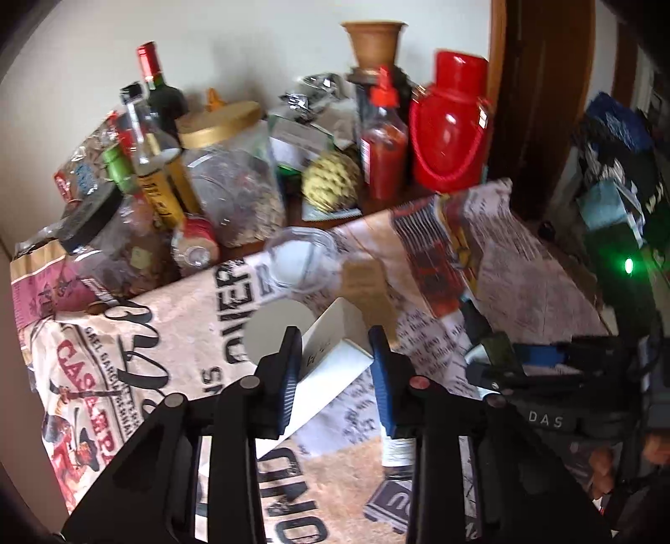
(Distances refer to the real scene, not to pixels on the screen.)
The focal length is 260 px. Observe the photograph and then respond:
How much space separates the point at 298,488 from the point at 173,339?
0.614ft

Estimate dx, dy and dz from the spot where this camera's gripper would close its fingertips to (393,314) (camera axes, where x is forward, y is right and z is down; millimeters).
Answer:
(47, 41, -4)

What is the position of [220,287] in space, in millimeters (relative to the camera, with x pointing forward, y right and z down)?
(260, -125, 19)

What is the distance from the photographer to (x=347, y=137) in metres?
0.40

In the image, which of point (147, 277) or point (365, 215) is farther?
point (365, 215)

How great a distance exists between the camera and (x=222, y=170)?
21.8 cm

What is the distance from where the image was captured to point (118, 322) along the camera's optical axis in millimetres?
207

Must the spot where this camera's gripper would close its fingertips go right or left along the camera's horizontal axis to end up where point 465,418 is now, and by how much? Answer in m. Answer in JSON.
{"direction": "right", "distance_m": 0.041}

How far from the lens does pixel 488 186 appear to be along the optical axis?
276 millimetres

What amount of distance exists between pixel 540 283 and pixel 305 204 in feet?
1.03

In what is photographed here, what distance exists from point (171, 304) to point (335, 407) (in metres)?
0.20

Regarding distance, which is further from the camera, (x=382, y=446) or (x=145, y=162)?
(x=145, y=162)

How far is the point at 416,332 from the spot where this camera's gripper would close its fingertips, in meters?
0.11

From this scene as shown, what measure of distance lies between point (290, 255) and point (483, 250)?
0.725 feet

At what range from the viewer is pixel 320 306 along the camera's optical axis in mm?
240

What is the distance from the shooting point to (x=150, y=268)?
23.4 centimetres

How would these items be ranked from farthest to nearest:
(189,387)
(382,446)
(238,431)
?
(189,387) → (382,446) → (238,431)

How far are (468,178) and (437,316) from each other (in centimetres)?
17.1

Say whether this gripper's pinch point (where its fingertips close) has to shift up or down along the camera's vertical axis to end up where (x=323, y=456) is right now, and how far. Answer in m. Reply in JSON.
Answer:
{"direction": "down", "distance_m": 0.106}

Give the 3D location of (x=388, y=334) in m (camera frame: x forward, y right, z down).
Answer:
(0.164, 0.035, 0.042)

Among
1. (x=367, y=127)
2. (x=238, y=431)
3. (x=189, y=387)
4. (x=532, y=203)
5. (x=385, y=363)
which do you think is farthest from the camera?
(x=532, y=203)

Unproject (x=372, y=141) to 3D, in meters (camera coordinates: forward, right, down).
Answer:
(0.282, 0.044, -0.155)

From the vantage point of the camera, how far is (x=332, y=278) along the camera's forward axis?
25.7 centimetres

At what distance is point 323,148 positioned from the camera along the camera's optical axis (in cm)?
34.8

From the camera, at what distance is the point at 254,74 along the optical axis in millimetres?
374

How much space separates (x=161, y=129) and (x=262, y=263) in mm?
227

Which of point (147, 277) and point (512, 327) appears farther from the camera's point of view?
point (147, 277)
